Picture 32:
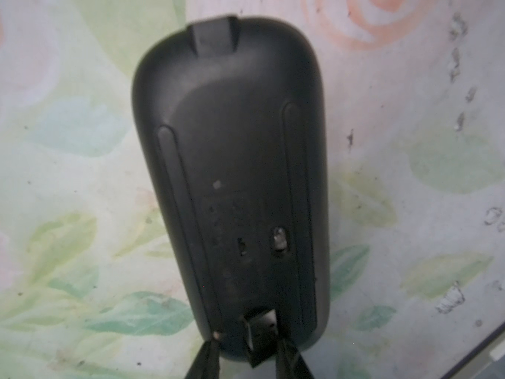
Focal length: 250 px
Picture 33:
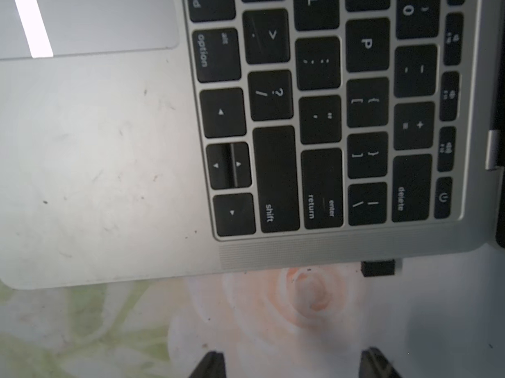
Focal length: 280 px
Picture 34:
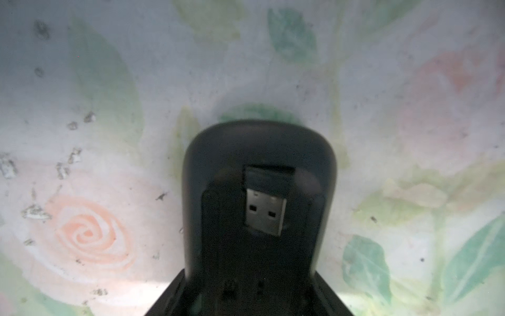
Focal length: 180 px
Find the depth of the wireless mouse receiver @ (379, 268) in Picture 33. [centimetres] I'd estimate 12.2 cm.
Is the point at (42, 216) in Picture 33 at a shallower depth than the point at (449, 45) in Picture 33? No.
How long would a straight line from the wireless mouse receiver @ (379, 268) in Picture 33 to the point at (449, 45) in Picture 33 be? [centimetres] About 9.0 cm.
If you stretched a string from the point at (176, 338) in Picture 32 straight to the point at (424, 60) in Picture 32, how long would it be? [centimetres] They're about 14.9 cm apart.
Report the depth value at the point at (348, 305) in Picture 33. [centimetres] 13.0 cm, roughly.
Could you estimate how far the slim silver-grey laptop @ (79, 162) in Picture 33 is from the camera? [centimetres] I'd estimate 12.0 cm.
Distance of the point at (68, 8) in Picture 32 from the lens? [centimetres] Depth: 7.9 cm.
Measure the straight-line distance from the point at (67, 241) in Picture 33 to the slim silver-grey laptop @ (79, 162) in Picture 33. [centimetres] approx 3.3 cm
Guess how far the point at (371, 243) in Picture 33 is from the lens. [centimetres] Looks like 11.6 cm.
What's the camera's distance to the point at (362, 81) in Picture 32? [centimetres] The depth is 9.6 cm.
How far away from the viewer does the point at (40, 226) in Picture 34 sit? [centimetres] 9.2 cm from the camera.
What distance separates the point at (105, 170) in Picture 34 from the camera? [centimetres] Around 8.1 cm.
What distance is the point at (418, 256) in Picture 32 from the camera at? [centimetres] The point at (418, 256) in Picture 32 sits about 11.9 cm away.
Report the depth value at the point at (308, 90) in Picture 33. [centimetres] The camera is 10.7 cm from the point at (308, 90) in Picture 33.
